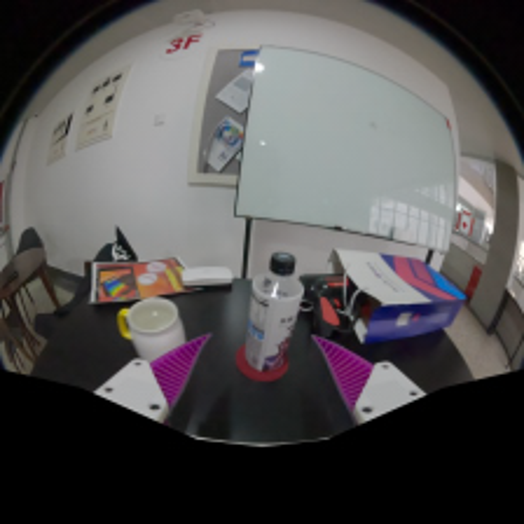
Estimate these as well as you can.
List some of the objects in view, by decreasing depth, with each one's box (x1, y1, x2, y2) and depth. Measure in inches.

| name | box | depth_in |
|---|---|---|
| glass whiteboard | [236, 47, 456, 250] | 27.2 |
| black and red tool | [299, 274, 356, 339] | 17.9 |
| orange magazine | [91, 257, 196, 304] | 17.3 |
| blue and white box | [330, 250, 466, 344] | 13.9 |
| red round coaster | [236, 346, 288, 381] | 12.2 |
| white mug | [117, 297, 185, 363] | 10.9 |
| clear plastic bottle | [246, 253, 304, 372] | 9.3 |

